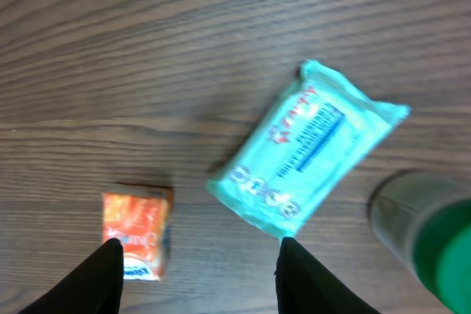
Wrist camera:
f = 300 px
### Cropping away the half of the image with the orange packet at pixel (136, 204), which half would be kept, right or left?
right

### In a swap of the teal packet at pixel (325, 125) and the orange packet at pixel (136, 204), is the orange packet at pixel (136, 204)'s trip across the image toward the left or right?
right

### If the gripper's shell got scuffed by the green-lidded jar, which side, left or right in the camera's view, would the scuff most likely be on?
right

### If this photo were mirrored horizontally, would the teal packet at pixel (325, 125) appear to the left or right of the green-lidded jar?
right

